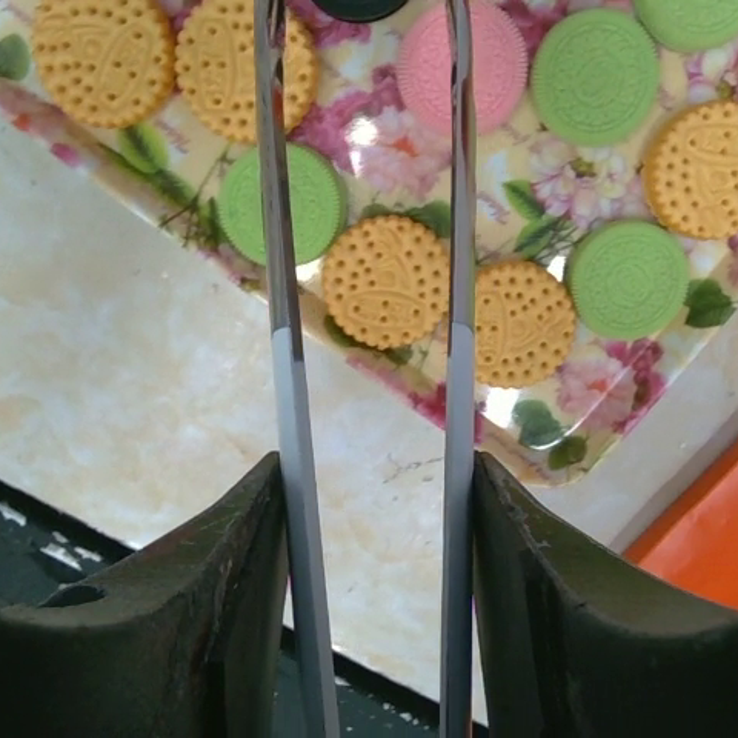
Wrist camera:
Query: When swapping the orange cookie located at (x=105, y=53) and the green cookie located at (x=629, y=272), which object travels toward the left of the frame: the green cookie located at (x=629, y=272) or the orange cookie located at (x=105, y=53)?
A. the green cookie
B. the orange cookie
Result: A
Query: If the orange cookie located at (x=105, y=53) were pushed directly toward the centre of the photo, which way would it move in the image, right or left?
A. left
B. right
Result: B
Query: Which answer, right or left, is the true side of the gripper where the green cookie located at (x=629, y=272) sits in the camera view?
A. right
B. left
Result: A
